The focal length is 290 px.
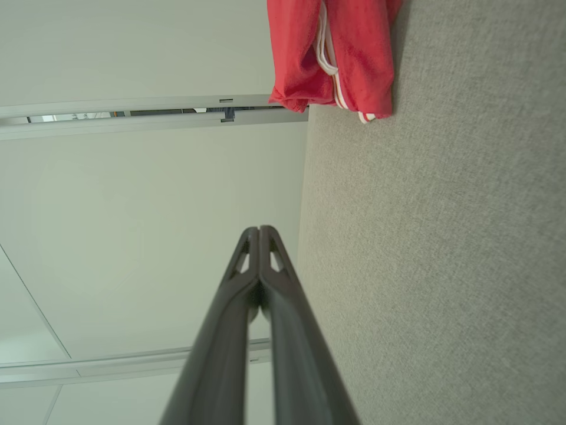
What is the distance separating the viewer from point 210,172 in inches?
26.94

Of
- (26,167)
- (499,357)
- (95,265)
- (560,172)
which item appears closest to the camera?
(560,172)

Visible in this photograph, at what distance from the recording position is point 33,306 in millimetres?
706

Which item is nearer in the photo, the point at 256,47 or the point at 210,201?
the point at 256,47

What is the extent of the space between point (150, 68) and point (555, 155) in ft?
1.915

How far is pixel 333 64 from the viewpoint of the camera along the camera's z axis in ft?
0.691

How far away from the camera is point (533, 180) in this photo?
0.137 metres

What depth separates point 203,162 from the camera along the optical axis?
26.29 inches

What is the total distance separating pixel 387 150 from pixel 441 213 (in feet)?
0.240

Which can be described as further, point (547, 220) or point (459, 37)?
point (459, 37)

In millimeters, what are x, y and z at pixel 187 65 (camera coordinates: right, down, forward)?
(-180, -280, 530)

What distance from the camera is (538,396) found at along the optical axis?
146 mm

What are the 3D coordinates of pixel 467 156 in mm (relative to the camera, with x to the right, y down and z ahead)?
(101, -31, 169)

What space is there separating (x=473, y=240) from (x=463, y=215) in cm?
1.5

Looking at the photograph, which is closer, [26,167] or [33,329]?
[26,167]

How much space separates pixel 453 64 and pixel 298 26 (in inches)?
3.94

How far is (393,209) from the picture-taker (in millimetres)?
238

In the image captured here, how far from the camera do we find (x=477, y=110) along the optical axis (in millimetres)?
161

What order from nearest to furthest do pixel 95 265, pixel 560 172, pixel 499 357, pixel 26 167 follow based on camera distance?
pixel 560 172 < pixel 499 357 < pixel 26 167 < pixel 95 265

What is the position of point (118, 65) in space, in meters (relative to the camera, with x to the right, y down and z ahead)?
(-0.305, -0.275, 0.504)

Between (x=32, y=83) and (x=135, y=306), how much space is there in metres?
0.581

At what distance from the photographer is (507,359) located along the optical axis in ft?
0.520

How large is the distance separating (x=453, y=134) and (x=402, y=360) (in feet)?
0.580
